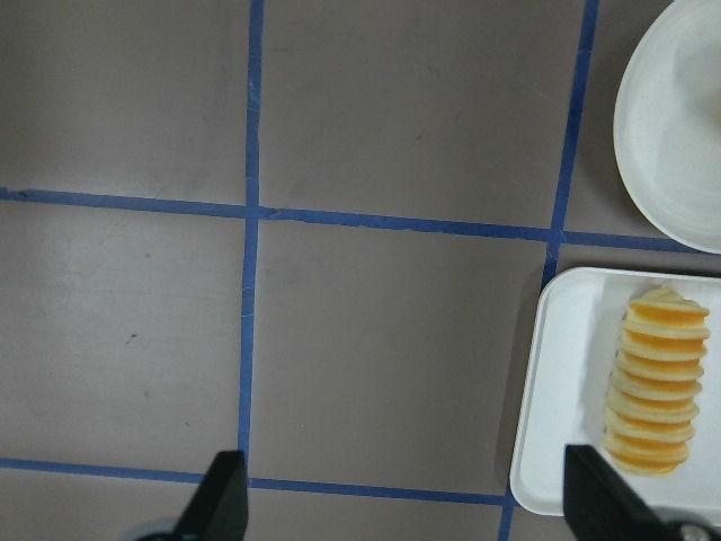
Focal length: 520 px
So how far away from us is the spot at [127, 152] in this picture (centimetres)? 39.9cm
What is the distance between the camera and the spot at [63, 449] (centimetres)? 45.8cm
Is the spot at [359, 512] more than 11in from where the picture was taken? Yes
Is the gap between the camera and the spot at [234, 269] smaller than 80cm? Yes
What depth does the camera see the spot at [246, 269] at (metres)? 0.420m
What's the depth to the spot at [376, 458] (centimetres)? 45.8cm
